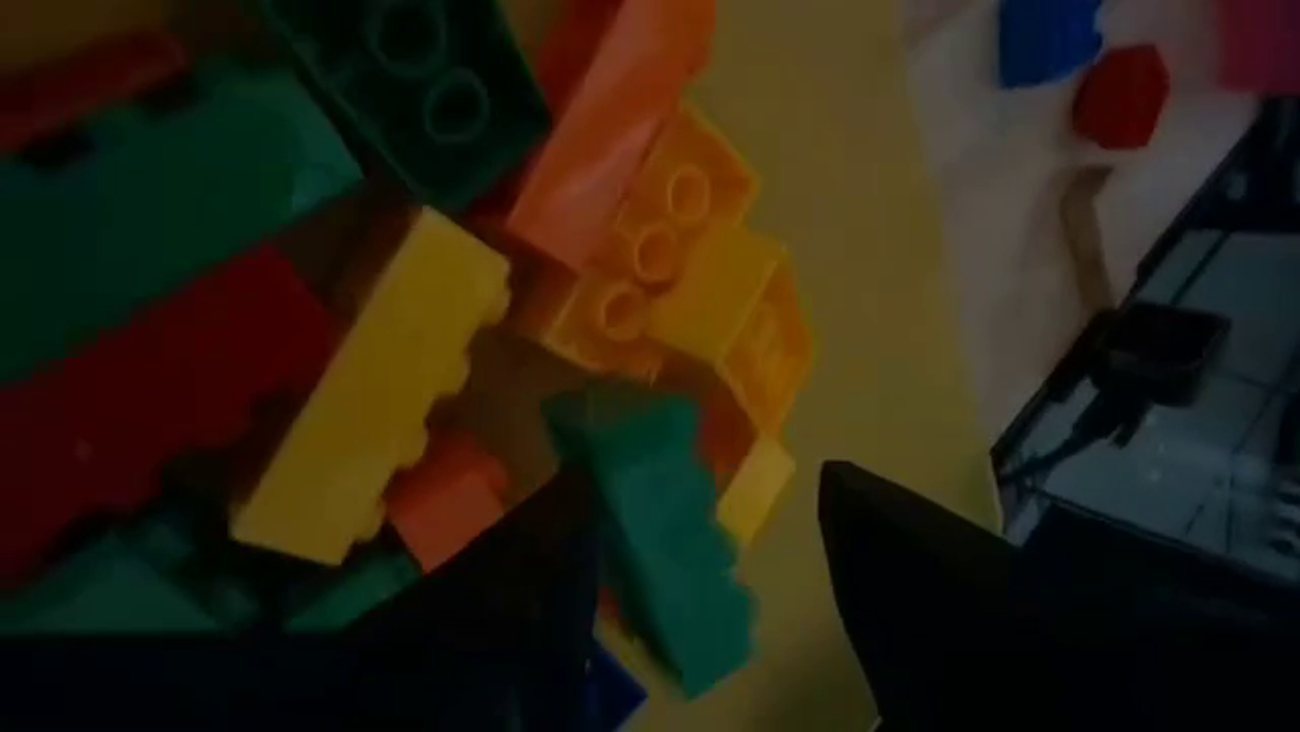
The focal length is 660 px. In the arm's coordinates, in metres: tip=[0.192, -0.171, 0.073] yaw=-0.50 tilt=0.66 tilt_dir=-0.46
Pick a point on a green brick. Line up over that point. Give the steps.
Green brick: pixel (661, 517)
Where the gripper would land: (658, 454)
Offset right in the image ≈ 0.000 m
Offset up in the image ≈ -0.012 m
Image right, in the arm's axes = (cos(yaw), sin(yaw)) = (cos(-0.50), sin(-0.50)) = (0.878, -0.479)
Image up, in the arm's axes = (-sin(yaw), cos(yaw)) = (0.479, 0.878)
Move = offset right × image right + offset up × image up = 0.000 × (0.878, -0.479) + (-0.012) × (0.479, 0.878) = (-0.006, -0.011) m
Goal = tip + move = (0.192, -0.171) + (-0.006, -0.011) = (0.186, -0.182) m
Length of the move = √((-0.006)² + (-0.011)²) = 0.013 m
Lined up before the move (within 0.02 m)? 0.013 < 0.02, so yes
